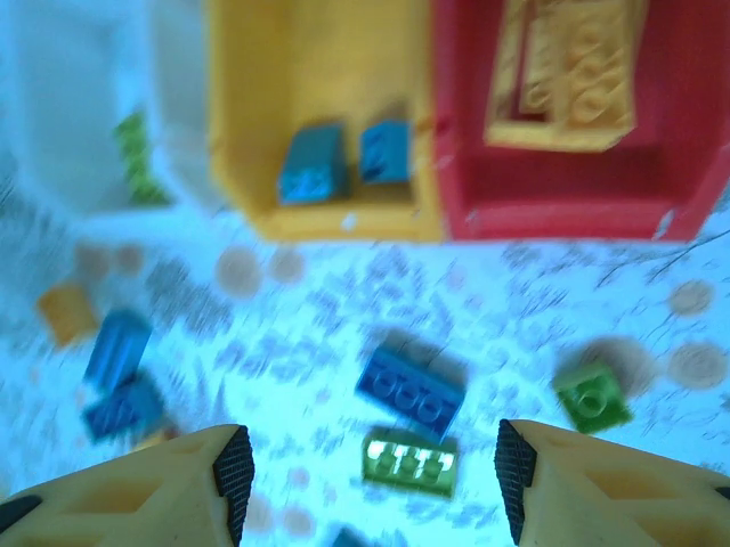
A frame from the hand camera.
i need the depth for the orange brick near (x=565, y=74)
213 mm
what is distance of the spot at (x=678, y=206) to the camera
203 mm
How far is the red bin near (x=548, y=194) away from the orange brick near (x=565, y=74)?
58 mm
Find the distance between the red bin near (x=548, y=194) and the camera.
232 mm
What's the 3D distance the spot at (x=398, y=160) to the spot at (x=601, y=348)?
163 mm
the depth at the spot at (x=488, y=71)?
238 mm
